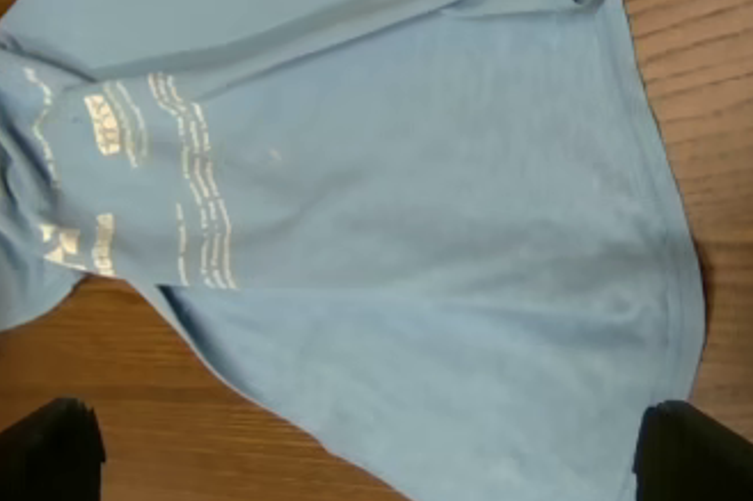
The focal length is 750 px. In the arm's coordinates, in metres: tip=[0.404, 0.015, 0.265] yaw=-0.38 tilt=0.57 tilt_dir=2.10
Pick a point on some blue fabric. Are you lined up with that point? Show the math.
Blue fabric: at (294, 115)
Spot straight below the gripper: (642, 198)
Error right in the picture: about -0.191 m
Error up in the picture: about 0.036 m
Picture right, in the arm's axes = (cos(yaw), sin(yaw)) = (cos(-0.38), sin(-0.38)) = (0.929, -0.371)
Picture up, in the arm's axes = (-sin(yaw), cos(yaw)) = (0.371, 0.929)
Move = error right * picture right + error up * picture up = -0.191 * (0.929, -0.371) + 0.036 * (0.371, 0.929) = (-0.164, 0.104) m
Goal = tip + move = (0.404, 0.015) + (-0.164, 0.104) = (0.240, 0.119) m
Length of the move = sqrt((-0.164)^2 + 0.104^2) = 0.194 m
Lined up (within 0.02 m)? 0.194 >= 0.02, so no
